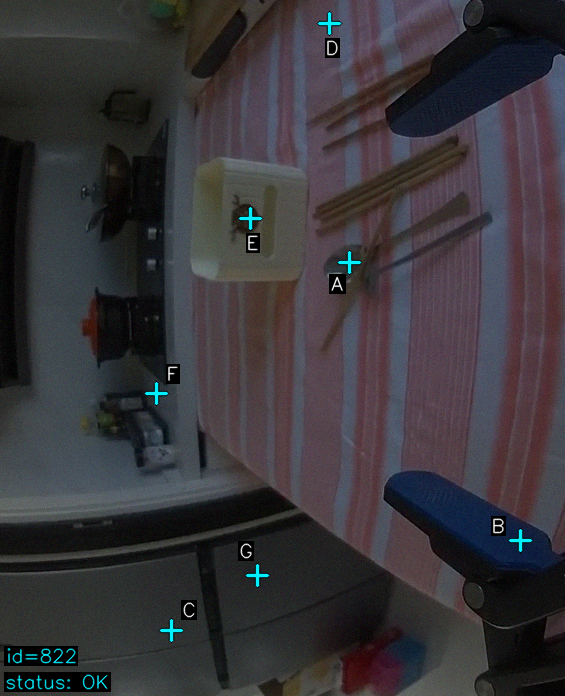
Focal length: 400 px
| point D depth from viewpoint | 41.7 cm |
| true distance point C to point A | 119.1 cm |
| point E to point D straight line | 31.4 cm |
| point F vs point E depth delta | 73.2 cm |
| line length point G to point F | 65.8 cm |
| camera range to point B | 6.9 cm |
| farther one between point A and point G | point G |
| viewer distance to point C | 97.1 cm |
